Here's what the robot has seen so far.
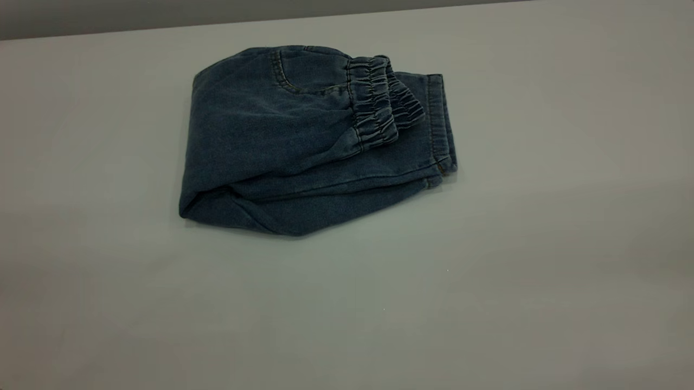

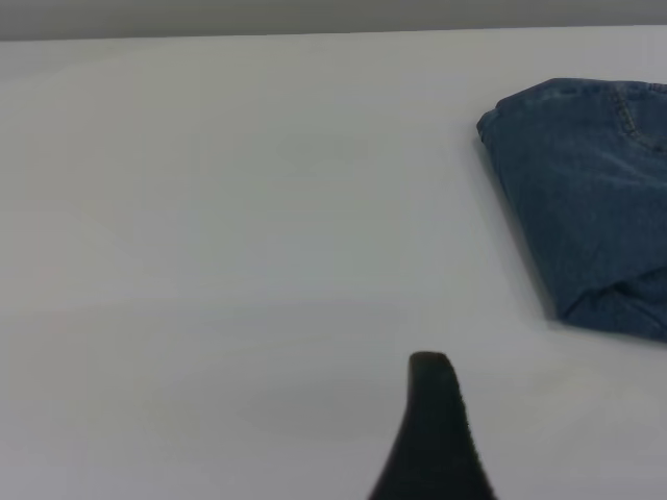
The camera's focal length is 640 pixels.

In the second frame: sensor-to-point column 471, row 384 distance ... 46.0 centimetres
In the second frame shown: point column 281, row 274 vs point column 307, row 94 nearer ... Point column 281, row 274
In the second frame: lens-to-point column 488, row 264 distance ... 52.1 centimetres
